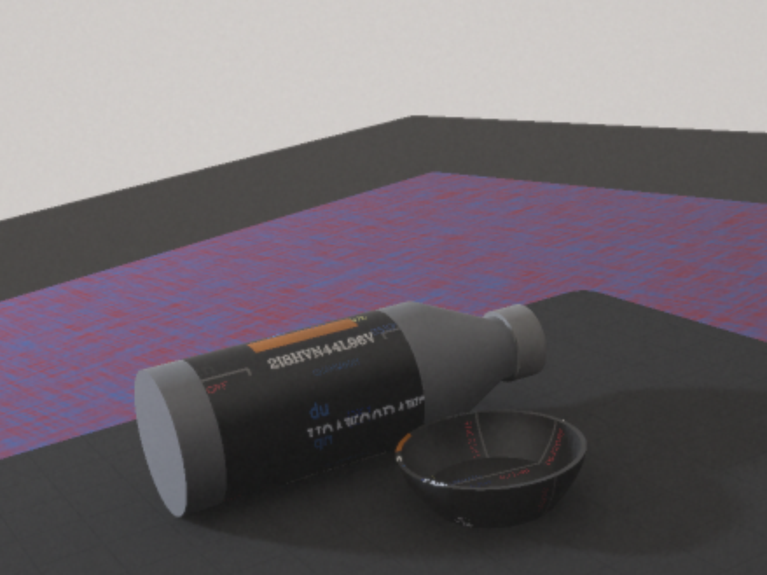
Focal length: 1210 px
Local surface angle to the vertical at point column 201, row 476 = 11 deg
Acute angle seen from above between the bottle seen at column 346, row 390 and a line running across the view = 28 deg
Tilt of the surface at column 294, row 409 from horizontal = 71 deg
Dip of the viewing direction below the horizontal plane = 17 deg
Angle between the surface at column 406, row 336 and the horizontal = 37 deg
